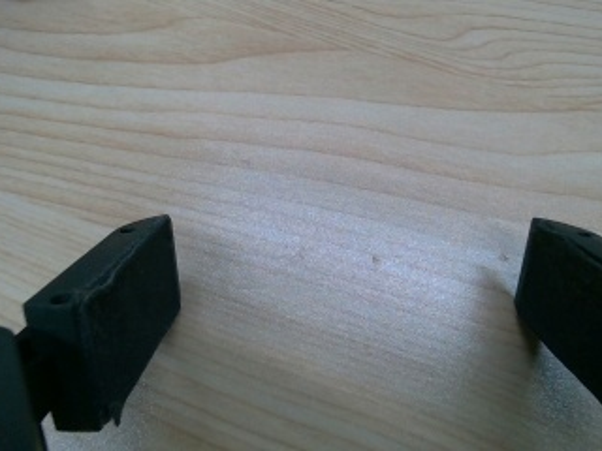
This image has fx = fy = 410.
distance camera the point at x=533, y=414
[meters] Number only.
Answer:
0.091
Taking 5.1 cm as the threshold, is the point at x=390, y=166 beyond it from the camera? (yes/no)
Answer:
Yes
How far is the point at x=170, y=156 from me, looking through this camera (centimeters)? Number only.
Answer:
12.4
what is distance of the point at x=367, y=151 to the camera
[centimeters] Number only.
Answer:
12.3
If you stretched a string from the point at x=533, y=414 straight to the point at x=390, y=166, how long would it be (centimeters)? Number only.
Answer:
7.3
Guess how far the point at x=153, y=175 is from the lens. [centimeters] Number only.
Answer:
12.1
